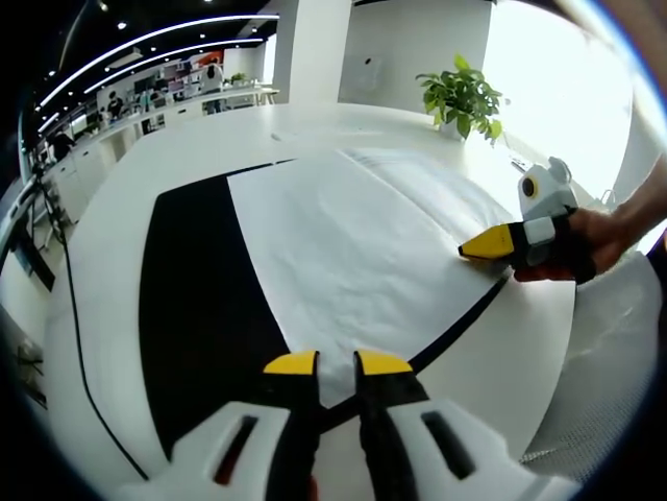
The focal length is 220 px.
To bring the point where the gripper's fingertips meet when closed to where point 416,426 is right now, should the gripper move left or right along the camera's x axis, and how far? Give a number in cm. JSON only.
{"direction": "right", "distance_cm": 1.9}

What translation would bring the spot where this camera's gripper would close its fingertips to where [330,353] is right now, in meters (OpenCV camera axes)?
(-0.007, 0.004, 0.008)

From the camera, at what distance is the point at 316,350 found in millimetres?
124

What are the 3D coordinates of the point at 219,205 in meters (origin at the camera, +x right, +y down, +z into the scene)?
(-0.133, -0.052, 0.221)

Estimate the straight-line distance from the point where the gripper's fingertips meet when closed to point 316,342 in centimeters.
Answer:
2.0

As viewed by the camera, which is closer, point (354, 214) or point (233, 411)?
point (233, 411)

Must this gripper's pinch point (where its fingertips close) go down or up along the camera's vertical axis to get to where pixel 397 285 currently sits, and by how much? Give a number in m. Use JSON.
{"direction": "up", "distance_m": 0.032}

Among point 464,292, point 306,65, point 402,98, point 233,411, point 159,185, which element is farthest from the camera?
point 402,98

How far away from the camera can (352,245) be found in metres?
0.19

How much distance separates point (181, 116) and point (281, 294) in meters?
2.29

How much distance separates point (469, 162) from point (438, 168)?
0.755 feet

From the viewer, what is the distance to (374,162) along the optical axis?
319mm

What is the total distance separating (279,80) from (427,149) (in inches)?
107.81

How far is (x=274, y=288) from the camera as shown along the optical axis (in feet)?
0.50

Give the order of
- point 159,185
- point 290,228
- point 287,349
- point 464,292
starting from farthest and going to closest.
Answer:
point 159,185, point 290,228, point 464,292, point 287,349

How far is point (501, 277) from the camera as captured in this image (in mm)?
181

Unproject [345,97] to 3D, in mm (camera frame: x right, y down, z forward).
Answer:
(147, -2518, 2993)

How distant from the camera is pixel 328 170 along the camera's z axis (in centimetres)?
29.0

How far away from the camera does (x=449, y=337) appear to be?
0.14 m

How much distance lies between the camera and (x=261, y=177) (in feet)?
0.89

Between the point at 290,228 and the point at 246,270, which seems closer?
the point at 246,270

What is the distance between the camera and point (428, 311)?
0.489 feet

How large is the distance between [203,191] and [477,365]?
0.34m

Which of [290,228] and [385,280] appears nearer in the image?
[385,280]

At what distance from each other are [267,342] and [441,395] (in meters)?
0.12

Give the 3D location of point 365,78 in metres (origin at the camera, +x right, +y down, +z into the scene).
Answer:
(0.428, -2.561, 2.530)

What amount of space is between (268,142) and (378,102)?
3.03m
